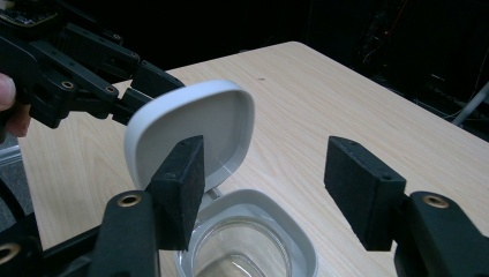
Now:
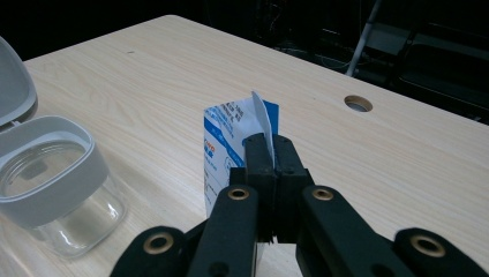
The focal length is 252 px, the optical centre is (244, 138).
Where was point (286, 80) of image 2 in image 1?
[443, 152]
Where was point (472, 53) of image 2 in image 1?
out of view
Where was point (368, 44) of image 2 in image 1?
[486, 100]
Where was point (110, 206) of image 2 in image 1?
out of view
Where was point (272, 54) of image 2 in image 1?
[418, 112]
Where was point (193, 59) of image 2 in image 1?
[328, 101]
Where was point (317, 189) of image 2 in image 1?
on the gripper
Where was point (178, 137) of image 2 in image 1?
[326, 206]
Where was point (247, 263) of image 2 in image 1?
on the gripper
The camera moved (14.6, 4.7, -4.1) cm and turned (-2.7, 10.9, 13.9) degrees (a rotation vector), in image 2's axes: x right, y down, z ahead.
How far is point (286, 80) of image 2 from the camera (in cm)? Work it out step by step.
Same point in image 1: (443, 152)
Lens distortion: small
Without the rotation = (443, 152) rotated by (2.7, -10.9, -13.9) degrees = (372, 102)
Parallax in x = 372 − 286 = 86 px
Pixels from centre = 372 − 244 = 128 px
Depth = (focal length × move right − pixels from centre × move ahead) / parallax = (252 × 14.6 − 128 × (-4.1)) / 86 = (3679.2 − (-524.8)) / 86 = 4204 / 86 = 48.9 cm
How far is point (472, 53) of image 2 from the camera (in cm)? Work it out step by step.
Same point in image 1: out of view, so can't triangulate
Depth ≈ 109.9 cm
